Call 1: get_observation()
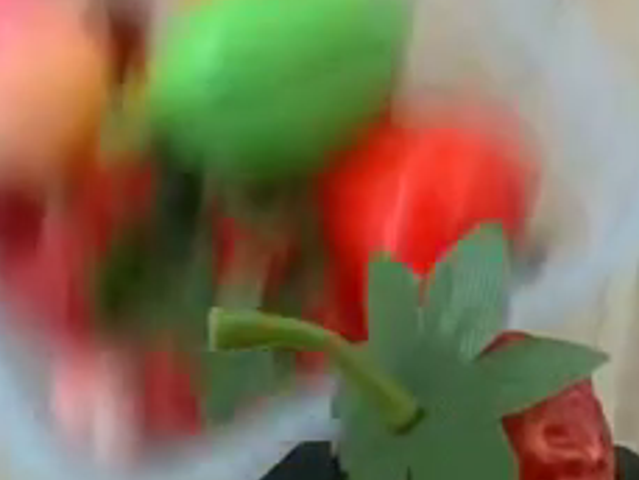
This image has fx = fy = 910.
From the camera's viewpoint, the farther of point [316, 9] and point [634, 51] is point [634, 51].
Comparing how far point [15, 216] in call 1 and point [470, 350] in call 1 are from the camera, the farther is point [15, 216] in call 1.
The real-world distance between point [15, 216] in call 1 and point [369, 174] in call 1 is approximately 8.7 cm.
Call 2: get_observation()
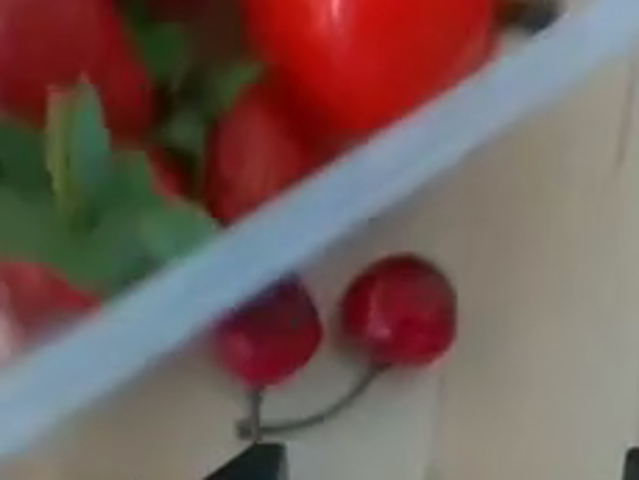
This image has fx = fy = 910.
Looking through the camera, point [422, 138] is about 13.9 cm away.
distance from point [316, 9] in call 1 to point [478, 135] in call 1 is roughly 5.0 cm
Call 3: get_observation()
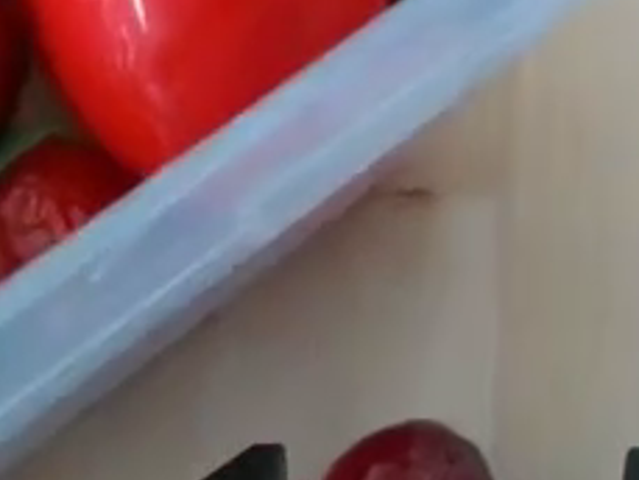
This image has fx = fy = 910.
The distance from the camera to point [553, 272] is 14.2 cm.
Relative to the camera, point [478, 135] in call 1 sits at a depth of 22.9 cm.
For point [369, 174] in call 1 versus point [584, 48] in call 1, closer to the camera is point [369, 174] in call 1.
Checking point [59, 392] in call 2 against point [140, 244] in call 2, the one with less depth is point [59, 392] in call 2.
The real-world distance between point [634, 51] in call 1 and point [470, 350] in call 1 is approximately 25.3 cm.
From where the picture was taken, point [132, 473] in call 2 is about 18.3 cm away.
